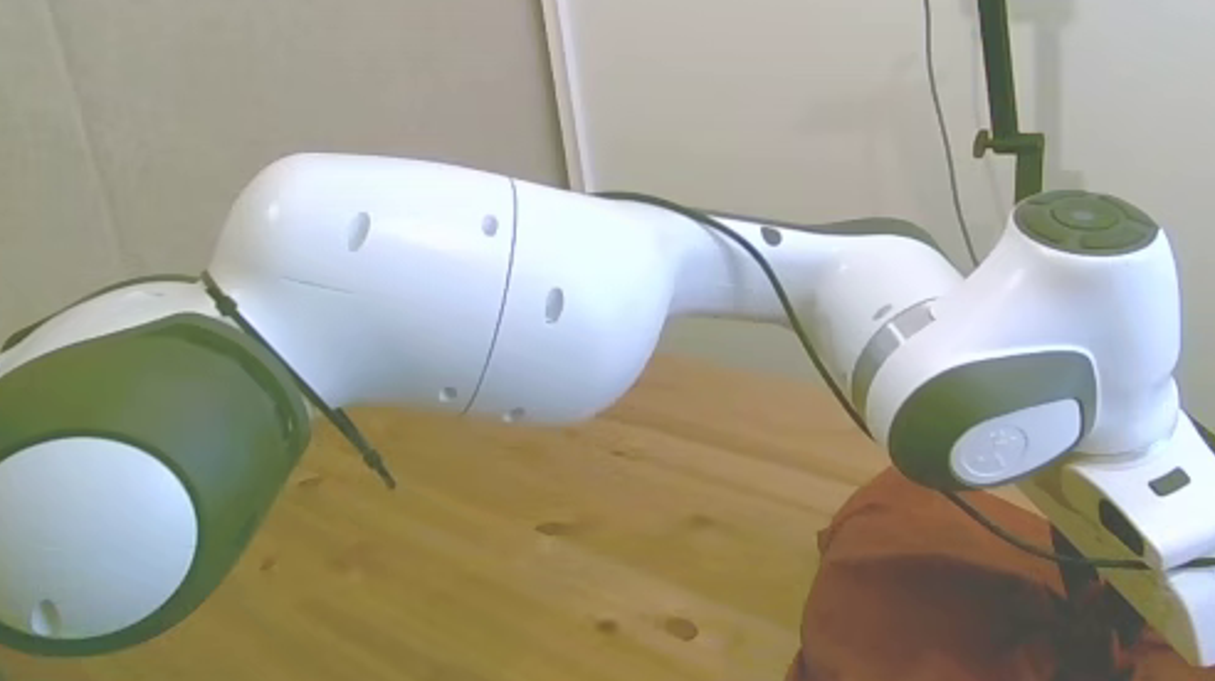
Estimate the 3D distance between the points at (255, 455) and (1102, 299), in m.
0.386
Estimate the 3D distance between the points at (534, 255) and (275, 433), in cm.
11.7
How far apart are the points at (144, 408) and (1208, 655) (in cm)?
53.2
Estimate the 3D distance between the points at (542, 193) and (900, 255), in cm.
23.9
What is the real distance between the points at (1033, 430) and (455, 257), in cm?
29.5
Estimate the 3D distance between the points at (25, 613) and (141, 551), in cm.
4.0
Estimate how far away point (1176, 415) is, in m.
0.527
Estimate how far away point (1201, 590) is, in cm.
50.7
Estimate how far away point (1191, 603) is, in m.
0.508
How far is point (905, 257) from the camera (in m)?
0.560
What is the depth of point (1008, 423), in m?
0.477
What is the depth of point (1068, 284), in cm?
47.7
